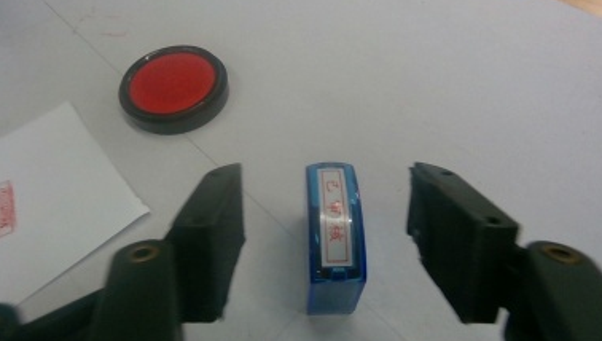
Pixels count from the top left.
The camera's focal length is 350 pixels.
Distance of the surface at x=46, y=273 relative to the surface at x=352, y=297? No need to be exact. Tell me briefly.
It comes to 6 in.
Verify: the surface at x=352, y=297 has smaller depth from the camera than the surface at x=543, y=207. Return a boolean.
True
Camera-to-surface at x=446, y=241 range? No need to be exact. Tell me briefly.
That's 3 in.
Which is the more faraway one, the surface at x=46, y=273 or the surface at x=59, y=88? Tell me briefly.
Farther: the surface at x=59, y=88
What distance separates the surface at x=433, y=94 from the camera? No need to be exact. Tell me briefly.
Roughly 9 in from the viewpoint.
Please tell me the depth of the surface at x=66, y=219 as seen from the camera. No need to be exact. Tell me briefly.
It's roughly 7 in from the lens.
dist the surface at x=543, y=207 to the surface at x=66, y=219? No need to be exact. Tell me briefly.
~10 in
